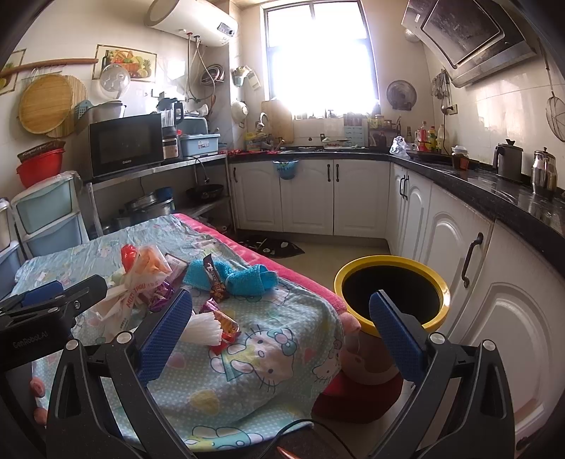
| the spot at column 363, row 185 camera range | 1.44 meters |
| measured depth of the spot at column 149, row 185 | 1.36 meters |
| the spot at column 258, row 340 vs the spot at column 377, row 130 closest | The spot at column 258, row 340 |
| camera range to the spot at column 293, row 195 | 1.64 meters |
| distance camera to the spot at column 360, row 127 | 1.73 meters |
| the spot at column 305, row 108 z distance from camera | 1.90 meters |
